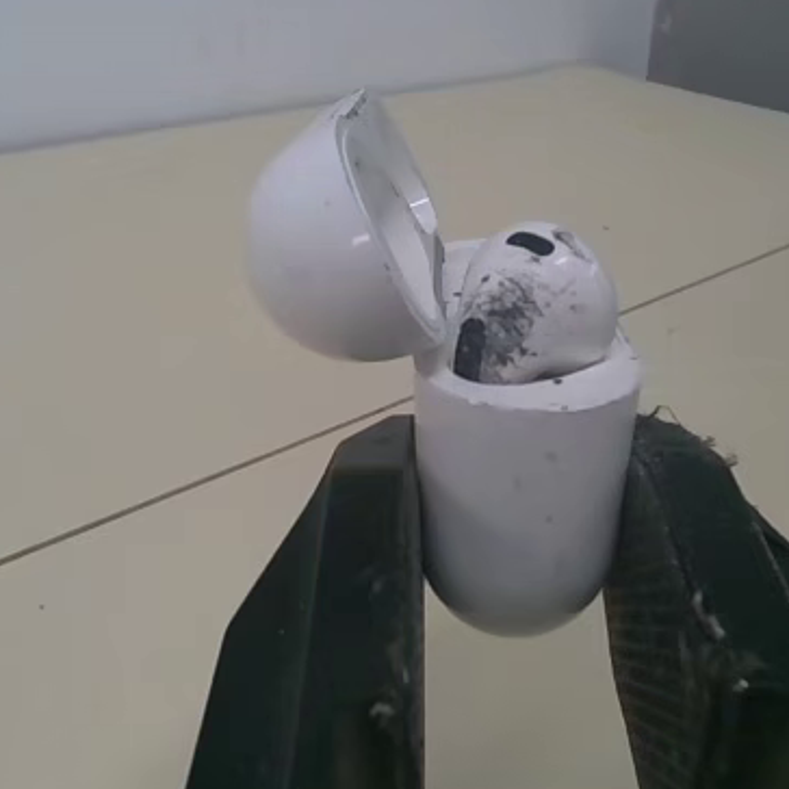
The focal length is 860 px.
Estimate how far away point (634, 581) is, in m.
0.07
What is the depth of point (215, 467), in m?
0.27
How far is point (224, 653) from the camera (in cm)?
6.4
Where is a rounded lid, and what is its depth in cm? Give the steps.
Location: (343, 256)
Edge pixels: (315, 119), (366, 359)
Size in the image = √((366 - 315)² + (359 - 119)²) = 245 px
Actual size ≈ 2.0 cm
Depth = focal length · actual size / size in the image = 860 · 2.0 / 245 = 7.0 cm
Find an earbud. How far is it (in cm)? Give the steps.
Location: (536, 311)
Edge pixels: (535, 222), (535, 380)
Size in the image = 380 - 222 = 158 px
Actual size ≈ 1.4 cm
Depth = focal length · actual size / size in the image = 860 · 1.4 / 158 = 7.6 cm
